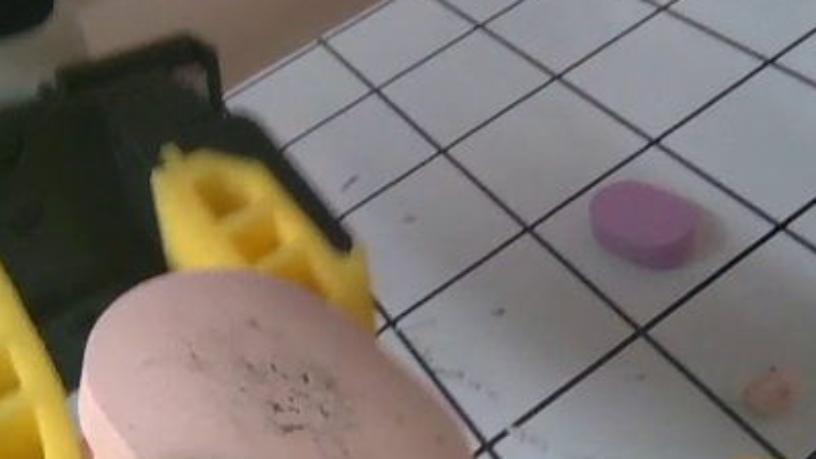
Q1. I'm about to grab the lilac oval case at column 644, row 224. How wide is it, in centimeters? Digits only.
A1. 5.8

